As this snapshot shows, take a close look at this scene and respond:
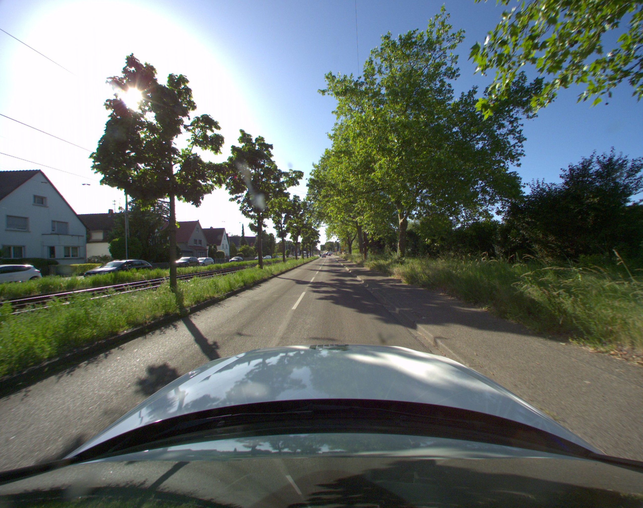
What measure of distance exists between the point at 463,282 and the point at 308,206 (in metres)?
28.5

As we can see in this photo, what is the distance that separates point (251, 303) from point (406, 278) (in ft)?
21.5

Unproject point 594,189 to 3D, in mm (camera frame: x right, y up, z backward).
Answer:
(10402, 2423, -9301)

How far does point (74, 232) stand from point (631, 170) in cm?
4589

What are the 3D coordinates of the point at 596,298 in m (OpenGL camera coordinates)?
(4.20, -0.70, -3.74)

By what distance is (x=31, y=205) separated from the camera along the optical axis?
24.7m

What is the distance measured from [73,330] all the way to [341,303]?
573 cm

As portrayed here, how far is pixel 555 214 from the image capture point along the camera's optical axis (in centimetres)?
1069

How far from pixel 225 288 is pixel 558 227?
566 inches

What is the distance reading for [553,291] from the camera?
4.23 meters

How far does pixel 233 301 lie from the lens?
26.1 feet

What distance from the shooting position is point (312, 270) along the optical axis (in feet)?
71.0

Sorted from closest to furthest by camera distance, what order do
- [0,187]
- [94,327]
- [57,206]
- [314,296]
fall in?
[94,327], [314,296], [0,187], [57,206]

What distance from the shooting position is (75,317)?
4138 millimetres

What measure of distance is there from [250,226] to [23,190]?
25.8 metres

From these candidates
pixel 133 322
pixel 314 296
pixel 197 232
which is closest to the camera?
pixel 133 322

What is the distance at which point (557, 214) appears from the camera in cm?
1079

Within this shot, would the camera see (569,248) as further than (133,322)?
Yes

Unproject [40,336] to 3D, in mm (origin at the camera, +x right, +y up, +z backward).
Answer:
(-4334, -1252, -3653)

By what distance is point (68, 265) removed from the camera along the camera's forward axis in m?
22.9

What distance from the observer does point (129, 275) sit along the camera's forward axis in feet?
52.4

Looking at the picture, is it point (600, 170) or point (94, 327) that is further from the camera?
point (600, 170)
